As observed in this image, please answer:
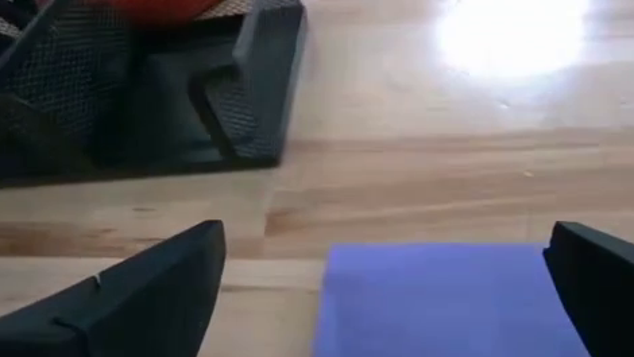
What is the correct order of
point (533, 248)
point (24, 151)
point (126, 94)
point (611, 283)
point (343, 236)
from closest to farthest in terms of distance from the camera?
1. point (611, 283)
2. point (533, 248)
3. point (343, 236)
4. point (24, 151)
5. point (126, 94)

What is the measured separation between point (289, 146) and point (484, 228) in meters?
0.086

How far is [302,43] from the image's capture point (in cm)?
22.7

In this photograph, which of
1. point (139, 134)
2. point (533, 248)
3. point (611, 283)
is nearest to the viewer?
point (611, 283)

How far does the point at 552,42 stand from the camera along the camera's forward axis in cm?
18.5

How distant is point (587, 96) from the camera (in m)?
0.164

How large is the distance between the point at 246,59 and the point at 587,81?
0.442 feet

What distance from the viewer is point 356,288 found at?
14.2 cm

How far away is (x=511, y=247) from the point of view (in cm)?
13.7

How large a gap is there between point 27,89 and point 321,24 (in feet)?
0.452

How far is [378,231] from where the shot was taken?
0.154 meters

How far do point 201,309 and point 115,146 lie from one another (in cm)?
14.4

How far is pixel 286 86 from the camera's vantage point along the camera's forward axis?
0.660 ft

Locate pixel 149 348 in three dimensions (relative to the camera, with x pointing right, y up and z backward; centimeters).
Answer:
(-2.8, -2.9, -7.7)

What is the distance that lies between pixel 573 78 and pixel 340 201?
10.8 cm

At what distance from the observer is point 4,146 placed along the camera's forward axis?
192 millimetres

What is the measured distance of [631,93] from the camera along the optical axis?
0.523ft

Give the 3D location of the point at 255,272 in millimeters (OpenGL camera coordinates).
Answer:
(-21, -33, -157)

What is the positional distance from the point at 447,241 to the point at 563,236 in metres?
0.052

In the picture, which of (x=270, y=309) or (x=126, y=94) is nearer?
(x=270, y=309)

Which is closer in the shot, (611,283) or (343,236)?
(611,283)

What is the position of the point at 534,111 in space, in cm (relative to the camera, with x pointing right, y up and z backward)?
(8.6, 2.7, -16.7)
